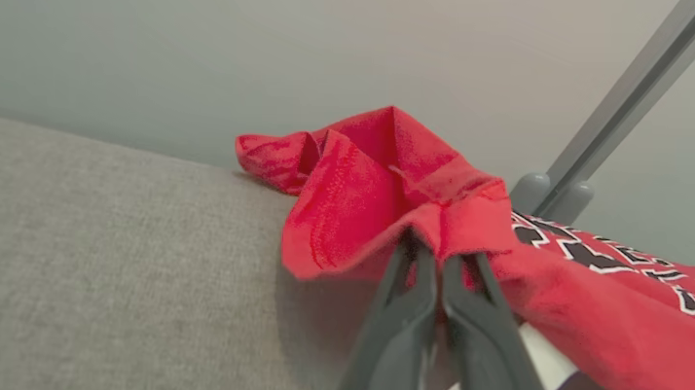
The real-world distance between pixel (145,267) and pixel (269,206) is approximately six centimetres.
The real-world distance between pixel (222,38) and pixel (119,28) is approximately six centimetres.
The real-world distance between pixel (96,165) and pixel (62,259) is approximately five centimetres.
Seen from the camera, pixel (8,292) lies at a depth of sixteen centimetres.
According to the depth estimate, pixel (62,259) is seventeen centimetres from the camera.
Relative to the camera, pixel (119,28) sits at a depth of thirty-five centimetres.
